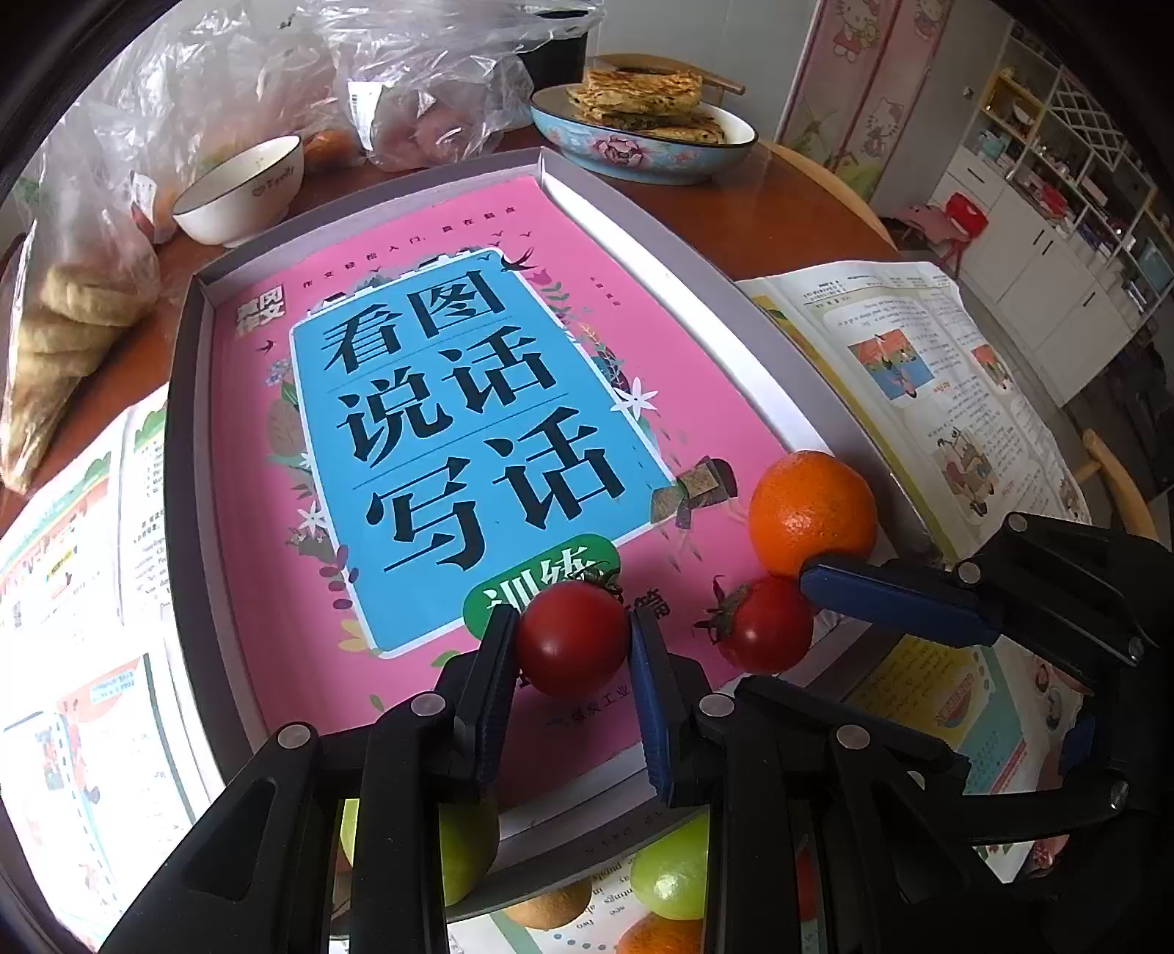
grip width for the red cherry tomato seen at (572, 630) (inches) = 1.1
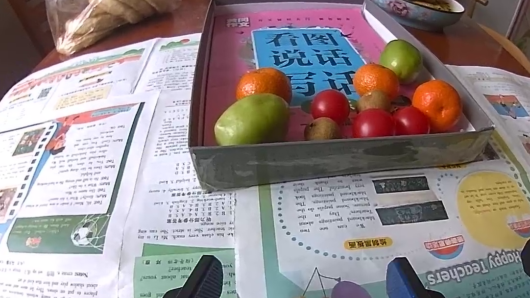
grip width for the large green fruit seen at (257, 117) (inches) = 1.8
